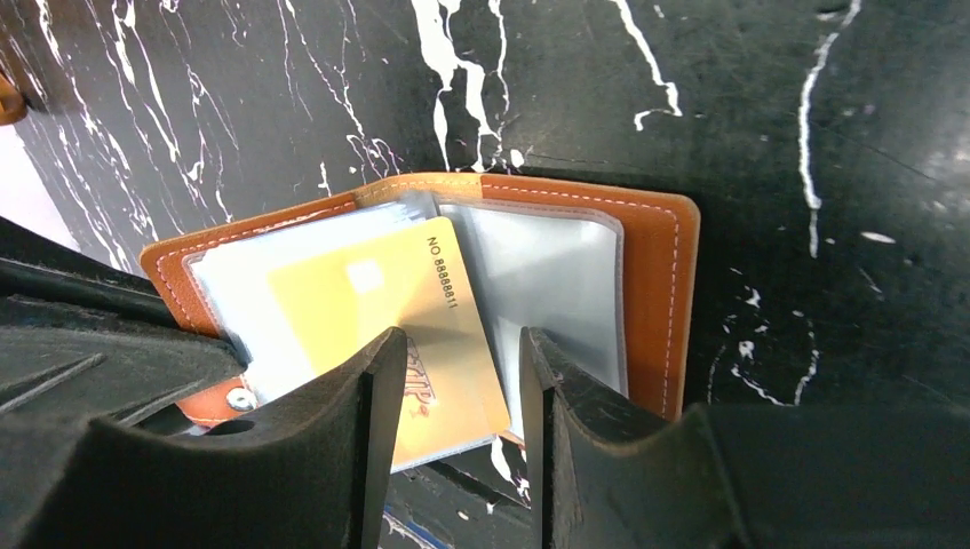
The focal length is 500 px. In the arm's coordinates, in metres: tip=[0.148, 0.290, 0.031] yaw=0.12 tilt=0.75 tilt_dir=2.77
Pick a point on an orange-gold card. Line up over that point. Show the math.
Orange-gold card: pixel (386, 283)
Spot straight below the gripper: (467, 332)
Gap right in the picture: about -0.018 m
Gap up in the picture: about 0.017 m
Picture right, in the arm's axes = (cos(yaw), sin(yaw)) = (cos(0.12), sin(0.12)) = (0.993, 0.120)
Picture up, in the arm's axes = (-sin(yaw), cos(yaw)) = (-0.120, 0.993)
Move = gap right * picture right + gap up * picture up = -0.018 * (0.993, 0.120) + 0.017 * (-0.120, 0.993) = (-0.020, 0.015) m
New position = tip + move = (0.148, 0.290) + (-0.020, 0.015) = (0.128, 0.305) m
Distance to move = sqrt((-0.020)^2 + 0.015^2) = 0.025 m
Lined up before moving (within 0.02 m)? 0.025 >= 0.02, so no
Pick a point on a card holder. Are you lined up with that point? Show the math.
Card holder: pixel (658, 216)
Spot straight below the gripper: (467, 332)
Gap right in the picture: about 0.046 m
Gap up in the picture: about 0.047 m
Picture right, in the arm's axes = (cos(yaw), sin(yaw)) = (cos(0.12), sin(0.12)) = (0.993, 0.120)
Picture up, in the arm's axes = (-sin(yaw), cos(yaw)) = (-0.120, 0.993)
Move = gap right * picture right + gap up * picture up = 0.046 * (0.993, 0.120) + 0.047 * (-0.120, 0.993) = (0.040, 0.052) m
New position = tip + move = (0.148, 0.290) + (0.040, 0.052) = (0.188, 0.342) m
Distance to move = sqrt(0.040^2 + 0.052^2) = 0.066 m
Lined up (within 0.02 m)? 0.066 >= 0.02, so no
